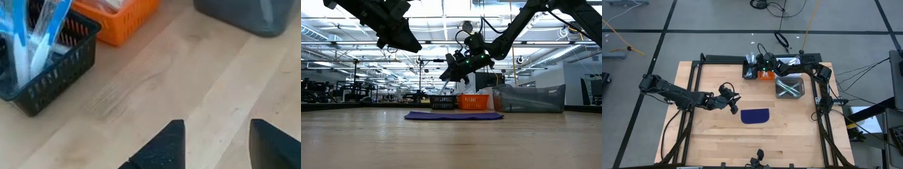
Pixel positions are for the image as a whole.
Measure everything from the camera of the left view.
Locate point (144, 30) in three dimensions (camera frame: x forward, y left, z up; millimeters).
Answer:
(392, 6, 65)

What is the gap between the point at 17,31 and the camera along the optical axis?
34.2 centimetres

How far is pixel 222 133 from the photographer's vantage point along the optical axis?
11.54 inches

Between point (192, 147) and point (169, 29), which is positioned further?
point (169, 29)

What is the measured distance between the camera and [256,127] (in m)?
0.099

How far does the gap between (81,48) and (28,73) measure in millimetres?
57

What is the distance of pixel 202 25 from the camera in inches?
15.40

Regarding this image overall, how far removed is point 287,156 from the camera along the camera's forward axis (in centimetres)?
7.5

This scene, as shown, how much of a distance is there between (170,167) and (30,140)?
0.858 ft

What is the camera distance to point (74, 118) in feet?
1.044

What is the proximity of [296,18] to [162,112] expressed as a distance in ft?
0.702

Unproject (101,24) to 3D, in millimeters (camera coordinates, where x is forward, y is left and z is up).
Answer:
(342, 50, 62)

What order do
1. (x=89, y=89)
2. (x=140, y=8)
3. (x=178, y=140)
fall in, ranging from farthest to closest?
(x=140, y=8)
(x=89, y=89)
(x=178, y=140)

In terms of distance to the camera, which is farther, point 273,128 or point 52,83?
point 52,83

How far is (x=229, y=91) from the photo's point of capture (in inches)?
12.73

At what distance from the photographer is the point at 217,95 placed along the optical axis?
1.053 ft
